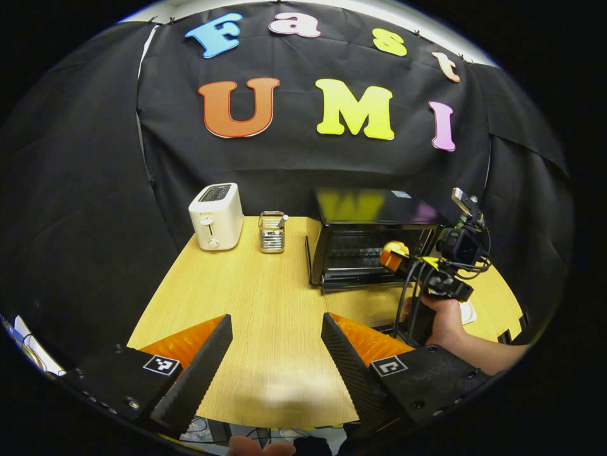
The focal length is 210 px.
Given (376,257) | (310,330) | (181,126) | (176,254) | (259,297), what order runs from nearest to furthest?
(310,330)
(259,297)
(376,257)
(181,126)
(176,254)

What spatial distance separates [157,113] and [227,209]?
0.620m

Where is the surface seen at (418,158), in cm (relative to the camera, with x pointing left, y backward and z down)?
(-57.0, -81.5, -38.3)

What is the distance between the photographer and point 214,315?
377 mm

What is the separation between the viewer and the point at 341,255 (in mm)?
511

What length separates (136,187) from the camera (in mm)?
598

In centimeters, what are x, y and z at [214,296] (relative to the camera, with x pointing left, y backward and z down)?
(21.0, -42.5, 18.8)

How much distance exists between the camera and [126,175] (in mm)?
528

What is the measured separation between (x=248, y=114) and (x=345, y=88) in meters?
0.431

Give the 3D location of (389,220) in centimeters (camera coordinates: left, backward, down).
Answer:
(-18.3, -40.3, -1.8)

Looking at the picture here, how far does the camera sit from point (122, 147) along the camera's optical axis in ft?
1.545

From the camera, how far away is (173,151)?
0.651m

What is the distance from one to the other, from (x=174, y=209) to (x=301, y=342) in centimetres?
82.6

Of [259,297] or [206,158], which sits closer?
[259,297]

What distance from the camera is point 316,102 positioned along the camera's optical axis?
0.673 metres

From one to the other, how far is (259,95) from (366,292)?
85.9 cm

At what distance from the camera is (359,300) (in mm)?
449

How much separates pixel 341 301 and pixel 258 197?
0.597m

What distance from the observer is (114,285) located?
0.499 m

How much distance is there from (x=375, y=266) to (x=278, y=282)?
10.04 inches

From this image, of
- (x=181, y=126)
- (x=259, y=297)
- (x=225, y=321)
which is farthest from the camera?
(x=181, y=126)

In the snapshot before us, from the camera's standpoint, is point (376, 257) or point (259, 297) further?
point (376, 257)

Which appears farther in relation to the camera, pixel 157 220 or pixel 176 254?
pixel 176 254
